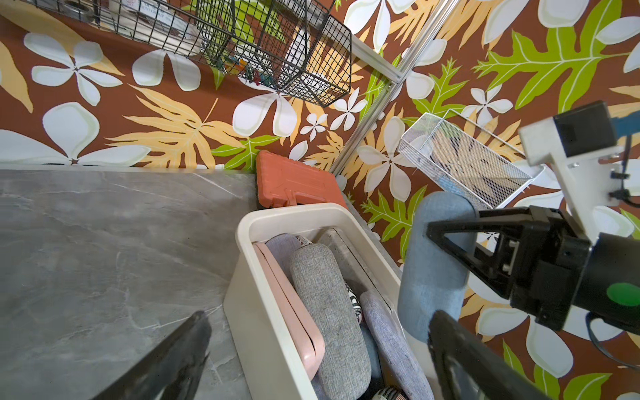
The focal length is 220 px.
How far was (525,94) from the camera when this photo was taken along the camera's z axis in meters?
0.518

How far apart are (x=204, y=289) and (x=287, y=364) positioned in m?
0.234

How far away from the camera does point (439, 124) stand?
65.0cm

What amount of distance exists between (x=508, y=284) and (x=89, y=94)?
1.954 feet

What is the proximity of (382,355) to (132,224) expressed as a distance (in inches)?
17.07

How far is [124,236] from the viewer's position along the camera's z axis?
0.363 metres

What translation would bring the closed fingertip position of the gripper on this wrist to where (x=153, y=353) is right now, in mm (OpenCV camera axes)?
(-52, -5, -25)

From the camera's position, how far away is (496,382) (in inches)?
2.43

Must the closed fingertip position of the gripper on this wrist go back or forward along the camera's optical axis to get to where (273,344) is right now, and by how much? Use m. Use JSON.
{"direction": "forward", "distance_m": 0.144}

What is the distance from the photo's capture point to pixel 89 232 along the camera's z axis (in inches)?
13.45

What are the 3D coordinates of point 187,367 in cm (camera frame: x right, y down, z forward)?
(-4.7, 5.7, 8.1)

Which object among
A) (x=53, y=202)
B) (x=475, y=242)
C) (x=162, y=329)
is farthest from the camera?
(x=53, y=202)

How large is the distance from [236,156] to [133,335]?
42.4cm

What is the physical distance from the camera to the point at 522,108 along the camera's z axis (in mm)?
523

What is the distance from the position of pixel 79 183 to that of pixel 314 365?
0.470 metres

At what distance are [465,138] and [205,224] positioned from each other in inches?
26.63

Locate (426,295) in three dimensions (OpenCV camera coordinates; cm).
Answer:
(10.7, 9.0, 22.1)

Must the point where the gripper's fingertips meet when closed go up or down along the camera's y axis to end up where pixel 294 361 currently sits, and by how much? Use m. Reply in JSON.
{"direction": "down", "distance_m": 0.090}

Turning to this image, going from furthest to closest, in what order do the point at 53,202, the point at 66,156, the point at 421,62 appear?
1. the point at 421,62
2. the point at 66,156
3. the point at 53,202

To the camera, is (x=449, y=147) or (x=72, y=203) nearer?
(x=72, y=203)

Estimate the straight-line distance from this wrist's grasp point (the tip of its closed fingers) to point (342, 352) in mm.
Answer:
182

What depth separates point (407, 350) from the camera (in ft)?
0.932

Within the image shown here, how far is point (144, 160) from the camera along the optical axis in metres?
0.485

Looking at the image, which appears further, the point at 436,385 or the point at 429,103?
the point at 429,103

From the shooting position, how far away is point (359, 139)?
839 mm

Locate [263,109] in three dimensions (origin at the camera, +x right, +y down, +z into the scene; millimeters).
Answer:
(-136, -204, 556)

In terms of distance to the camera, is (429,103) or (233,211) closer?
(233,211)
